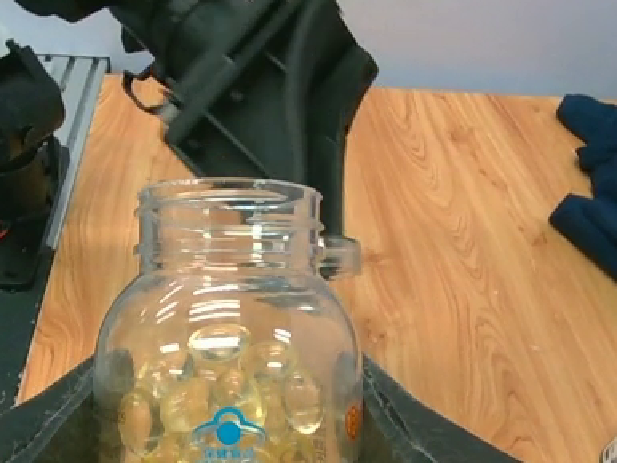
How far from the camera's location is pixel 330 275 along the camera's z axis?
0.917 feet

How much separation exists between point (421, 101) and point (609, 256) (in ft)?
1.052

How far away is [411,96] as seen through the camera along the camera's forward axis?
32.52 inches

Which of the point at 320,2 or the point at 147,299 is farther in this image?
the point at 320,2

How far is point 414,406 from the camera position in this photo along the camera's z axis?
104 mm

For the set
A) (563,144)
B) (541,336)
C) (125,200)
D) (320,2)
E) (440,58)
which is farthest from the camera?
(440,58)

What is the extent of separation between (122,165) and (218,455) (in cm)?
59.1

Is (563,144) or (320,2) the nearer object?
(320,2)

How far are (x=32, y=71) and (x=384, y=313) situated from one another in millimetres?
347

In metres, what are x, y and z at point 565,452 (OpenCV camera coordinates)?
(0.187, 0.162, 0.455)

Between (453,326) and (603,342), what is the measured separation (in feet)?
0.431

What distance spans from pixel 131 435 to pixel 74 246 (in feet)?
1.592

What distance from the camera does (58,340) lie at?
0.467 metres

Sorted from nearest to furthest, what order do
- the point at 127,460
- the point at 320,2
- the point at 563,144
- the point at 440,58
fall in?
the point at 127,460
the point at 320,2
the point at 563,144
the point at 440,58

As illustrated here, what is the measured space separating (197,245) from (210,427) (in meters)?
0.031

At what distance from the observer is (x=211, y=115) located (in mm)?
289

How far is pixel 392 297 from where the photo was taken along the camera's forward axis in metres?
0.551

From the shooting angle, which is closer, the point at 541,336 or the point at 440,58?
the point at 541,336

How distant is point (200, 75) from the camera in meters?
0.294

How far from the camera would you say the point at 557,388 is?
0.500 meters

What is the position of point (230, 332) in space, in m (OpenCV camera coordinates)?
(-0.013, 0.016, 0.099)

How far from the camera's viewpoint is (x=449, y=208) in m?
0.659

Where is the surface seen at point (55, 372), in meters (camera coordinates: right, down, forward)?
(-0.189, 0.105, 0.444)
